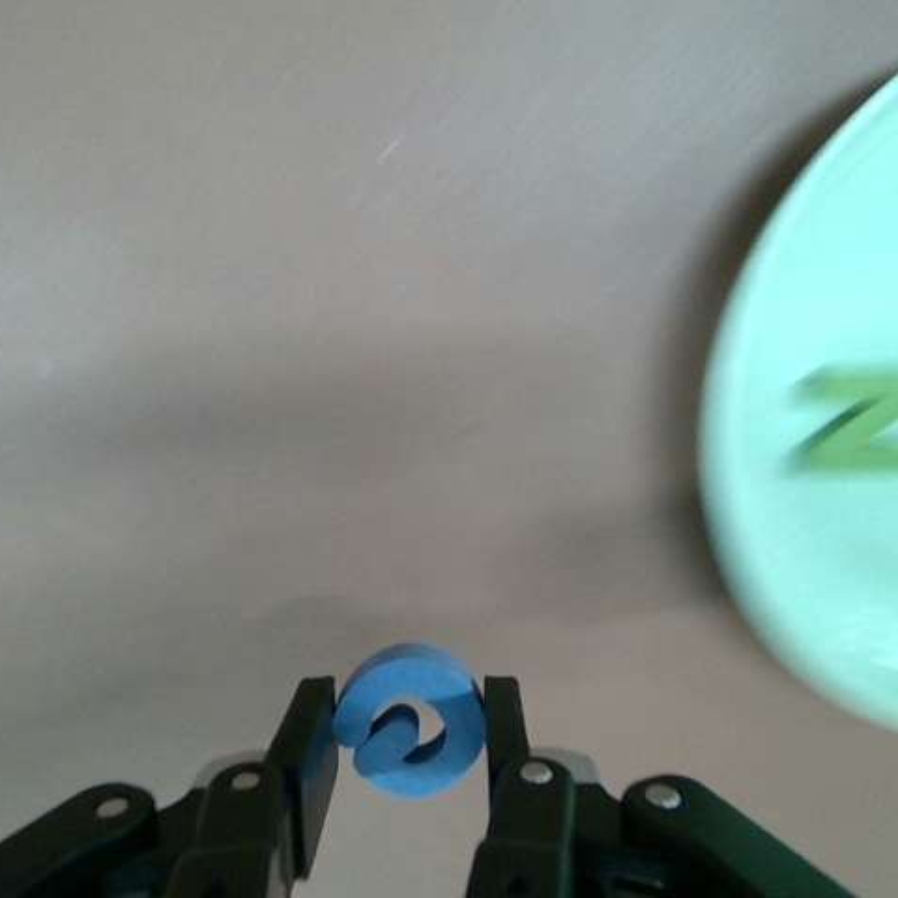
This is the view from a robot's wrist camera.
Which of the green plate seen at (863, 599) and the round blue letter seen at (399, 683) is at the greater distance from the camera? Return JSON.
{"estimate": "green plate"}
